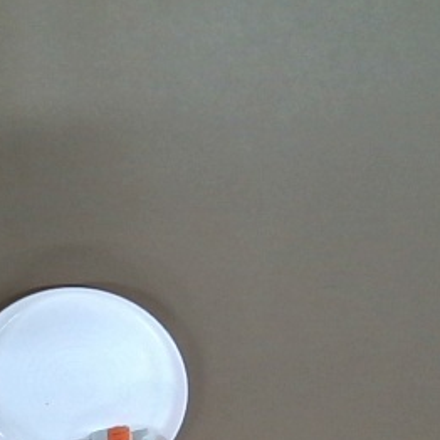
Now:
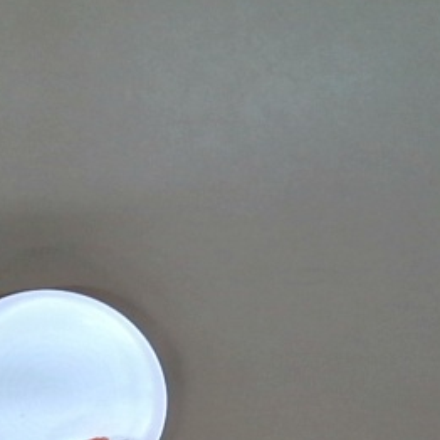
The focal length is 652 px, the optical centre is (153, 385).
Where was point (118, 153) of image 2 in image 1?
[150, 155]
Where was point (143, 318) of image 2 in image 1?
[165, 314]
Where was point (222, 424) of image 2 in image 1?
[238, 416]
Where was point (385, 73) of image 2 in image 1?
[417, 84]
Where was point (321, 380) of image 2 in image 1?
[335, 378]
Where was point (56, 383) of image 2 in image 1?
[80, 374]
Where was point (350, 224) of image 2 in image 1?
[372, 230]
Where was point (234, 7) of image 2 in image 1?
[272, 13]
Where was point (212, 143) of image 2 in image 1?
[243, 148]
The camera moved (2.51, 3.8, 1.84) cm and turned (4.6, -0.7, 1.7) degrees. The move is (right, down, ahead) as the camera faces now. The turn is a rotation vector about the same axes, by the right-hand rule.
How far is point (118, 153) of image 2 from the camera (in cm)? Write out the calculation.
Match in image 1: (150, 155)
Lens distortion: small
Without the rotation = (150, 155) rotated by (-4.6, 0.7, -1.7) degrees = (152, 212)
Disparity in y = 212 − 153 = 59 px
Pixels from centre = 212 − 385 = -173 px
Depth = (focal length × move down − pixels from centre × move ahead) ÷ disparity = (652 × 3.8 − (-173) × 1.84) ÷ 59 = (2477.6 − (-318.32)) ÷ 59 = 2795.92 ÷ 59 = 47.4 cm
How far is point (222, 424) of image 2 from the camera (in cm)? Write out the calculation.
Match in image 1: (238, 416)
Lens distortion: small
Without the rotation = (238, 416) rotated by (-4.6, 0.7, -1.7) degrees = (248, 466)
Disparity in y = 466 − 424 = 42 px
Pixels from centre = 466 − 385 = 81 px
Depth = (focal length × move down − pixels from centre × move ahead) ÷ disparity = (652 × 3.8 − 81 × 1.84) ÷ 42 = (2477.6 − 149.04) ÷ 42 = 2328.56 ÷ 42 = 55.4 cm
